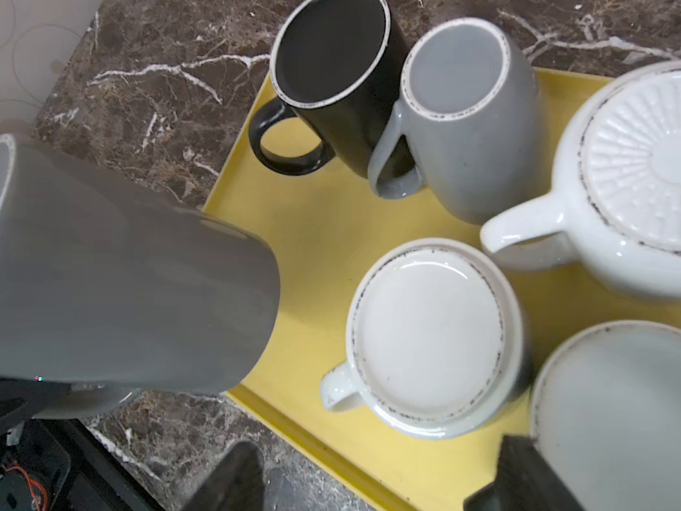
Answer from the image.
In 3D, how far are the fingertips from the tall grey mug at 469,114? (in inches)

about 5.4 inches

